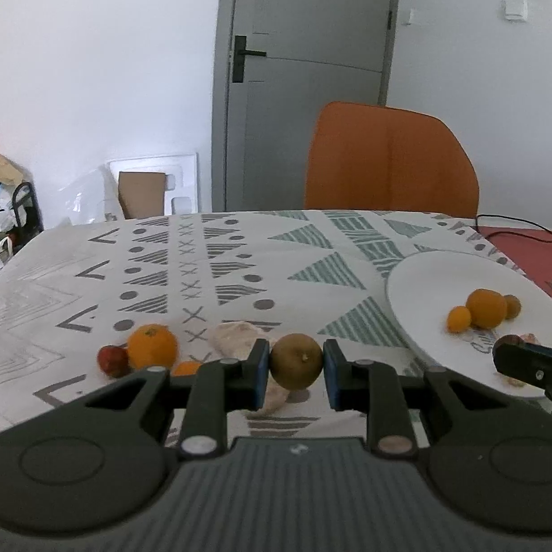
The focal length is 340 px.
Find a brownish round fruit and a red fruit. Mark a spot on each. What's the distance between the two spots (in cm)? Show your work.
Brownish round fruit: pixel (295, 360), depth: about 12.8 cm
Red fruit: pixel (112, 358), depth: about 21.3 cm
Difference across the image: about 13.9 cm
Depth difference = 21.3 - 12.8 = 8.5 cm
Distance = sqrt(difference across the image^2 + depth difference^2) = sqrt(13.9^2 + 8.5^2) = 16.3 cm
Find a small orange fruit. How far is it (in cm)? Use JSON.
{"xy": [152, 344], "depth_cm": 21.9}
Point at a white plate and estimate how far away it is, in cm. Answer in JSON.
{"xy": [430, 283], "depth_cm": 32.8}
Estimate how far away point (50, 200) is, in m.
1.41
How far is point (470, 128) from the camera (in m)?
1.06
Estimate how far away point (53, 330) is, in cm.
24.3
